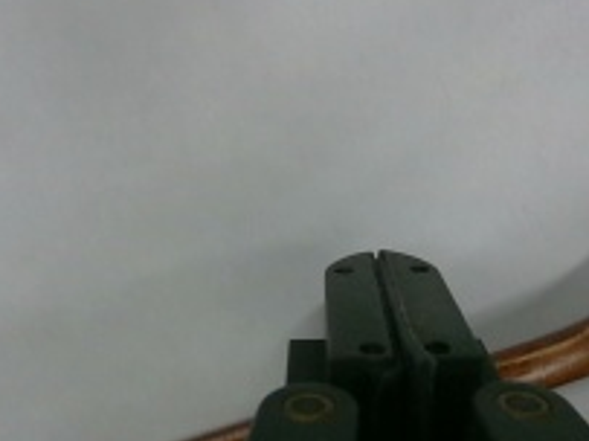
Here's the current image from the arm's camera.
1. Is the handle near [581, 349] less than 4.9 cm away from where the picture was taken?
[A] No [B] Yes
A
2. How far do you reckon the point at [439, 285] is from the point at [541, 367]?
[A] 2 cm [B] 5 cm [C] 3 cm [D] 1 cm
C
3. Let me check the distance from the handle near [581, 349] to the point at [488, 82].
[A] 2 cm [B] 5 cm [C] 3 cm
B
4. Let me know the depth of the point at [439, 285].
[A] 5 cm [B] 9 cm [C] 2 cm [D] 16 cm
B
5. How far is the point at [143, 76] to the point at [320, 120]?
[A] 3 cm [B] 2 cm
A
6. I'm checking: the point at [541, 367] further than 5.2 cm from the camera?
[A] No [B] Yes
B
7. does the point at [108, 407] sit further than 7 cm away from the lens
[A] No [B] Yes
B
